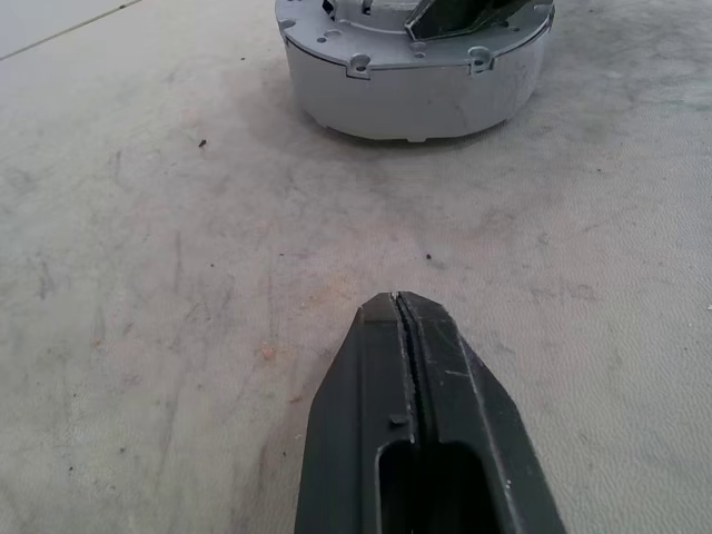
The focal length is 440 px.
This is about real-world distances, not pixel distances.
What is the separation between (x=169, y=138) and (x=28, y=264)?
59 millimetres

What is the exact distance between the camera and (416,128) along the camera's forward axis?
128 mm

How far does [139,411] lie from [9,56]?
20.8cm

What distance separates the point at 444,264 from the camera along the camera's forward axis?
0.10m

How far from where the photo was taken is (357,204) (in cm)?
11.9

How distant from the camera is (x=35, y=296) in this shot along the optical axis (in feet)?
0.35

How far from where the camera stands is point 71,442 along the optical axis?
0.08 metres

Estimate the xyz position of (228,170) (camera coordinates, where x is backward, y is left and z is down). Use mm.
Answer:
(-133, 39, -30)

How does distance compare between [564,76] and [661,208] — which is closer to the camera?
[661,208]

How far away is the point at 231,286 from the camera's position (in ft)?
0.34

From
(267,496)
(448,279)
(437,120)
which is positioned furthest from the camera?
(437,120)

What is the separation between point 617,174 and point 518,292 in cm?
5.1

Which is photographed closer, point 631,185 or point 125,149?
point 631,185

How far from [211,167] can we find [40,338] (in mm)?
65

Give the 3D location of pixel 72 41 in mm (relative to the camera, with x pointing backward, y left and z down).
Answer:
(-208, 136, -110)

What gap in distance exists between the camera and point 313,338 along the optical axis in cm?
9.3

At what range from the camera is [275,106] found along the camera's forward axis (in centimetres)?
15.5

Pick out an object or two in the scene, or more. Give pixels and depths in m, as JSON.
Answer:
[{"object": "motor housing", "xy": [414, 83], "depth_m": 0.118}]
